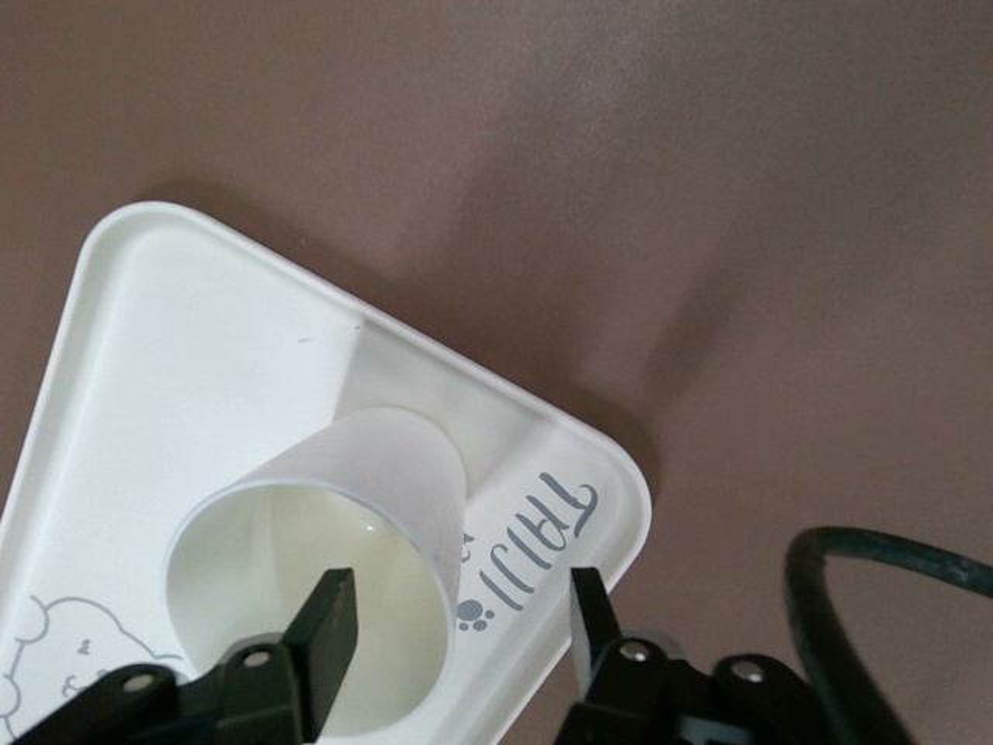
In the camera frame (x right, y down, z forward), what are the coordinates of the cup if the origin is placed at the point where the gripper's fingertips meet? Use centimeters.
(-2.1, -3.1, -2.0)
